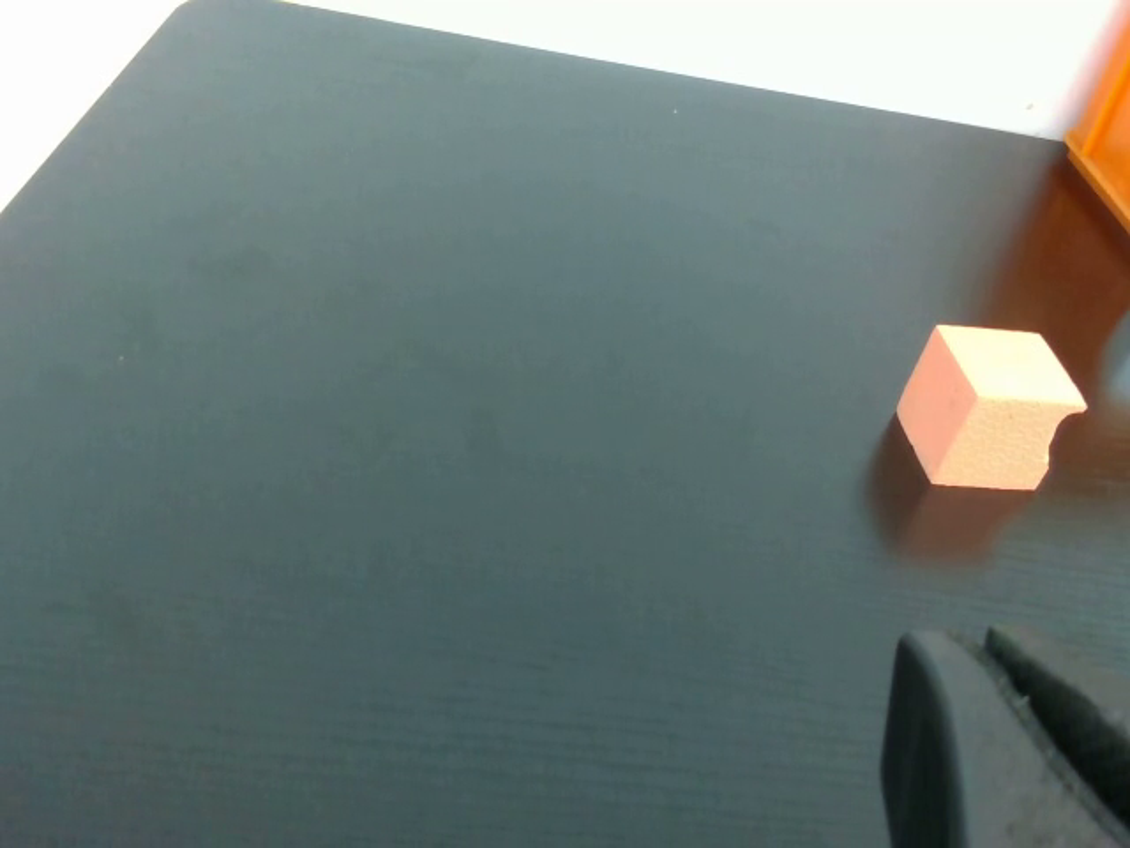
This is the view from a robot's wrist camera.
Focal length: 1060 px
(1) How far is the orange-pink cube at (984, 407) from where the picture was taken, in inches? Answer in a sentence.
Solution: The depth of the orange-pink cube at (984, 407) is 12.7 in.
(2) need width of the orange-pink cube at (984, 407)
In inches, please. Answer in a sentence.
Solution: The real-world width of the orange-pink cube at (984, 407) is close to 2.0 in.
